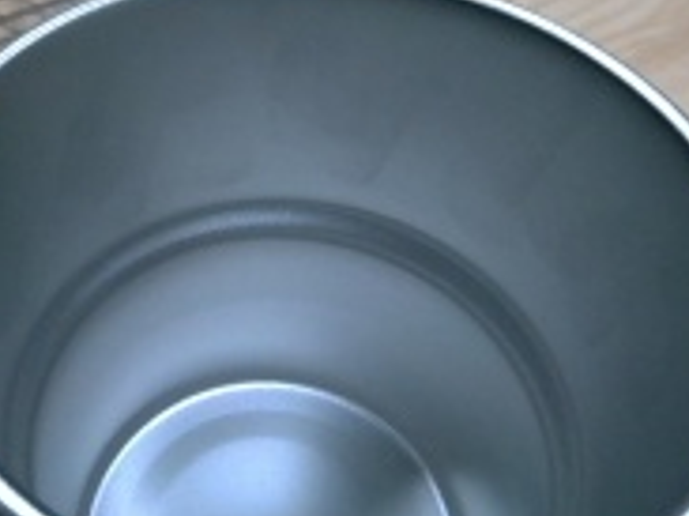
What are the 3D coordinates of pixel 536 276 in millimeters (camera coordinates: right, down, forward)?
(22, 2, 100)

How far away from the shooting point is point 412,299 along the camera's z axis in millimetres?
116

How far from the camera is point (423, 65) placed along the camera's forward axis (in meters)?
0.096

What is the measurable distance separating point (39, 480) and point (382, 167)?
5.7 centimetres

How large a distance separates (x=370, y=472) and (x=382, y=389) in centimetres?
1.2

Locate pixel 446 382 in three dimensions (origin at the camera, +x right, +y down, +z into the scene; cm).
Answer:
(1.4, 1.7, 11.7)

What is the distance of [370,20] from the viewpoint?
0.093 meters

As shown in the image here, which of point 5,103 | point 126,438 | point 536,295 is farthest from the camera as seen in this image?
point 126,438

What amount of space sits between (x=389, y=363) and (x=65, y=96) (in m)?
0.064

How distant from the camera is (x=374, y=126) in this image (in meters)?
0.101

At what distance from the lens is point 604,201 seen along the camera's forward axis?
0.298 ft

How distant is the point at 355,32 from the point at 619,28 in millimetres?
222

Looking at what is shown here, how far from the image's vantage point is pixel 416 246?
110mm

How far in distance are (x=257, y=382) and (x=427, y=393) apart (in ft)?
0.091

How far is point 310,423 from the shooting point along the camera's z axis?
131 mm

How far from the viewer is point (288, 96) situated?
0.098 meters

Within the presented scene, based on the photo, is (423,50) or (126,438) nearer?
(423,50)

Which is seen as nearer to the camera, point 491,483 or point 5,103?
point 5,103

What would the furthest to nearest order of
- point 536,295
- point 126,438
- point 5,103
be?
point 126,438 → point 536,295 → point 5,103

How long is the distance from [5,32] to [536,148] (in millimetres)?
206

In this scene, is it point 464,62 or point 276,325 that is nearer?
point 464,62

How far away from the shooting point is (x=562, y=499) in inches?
3.79

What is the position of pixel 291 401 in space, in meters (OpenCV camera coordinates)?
(-0.009, 0.023, 0.133)
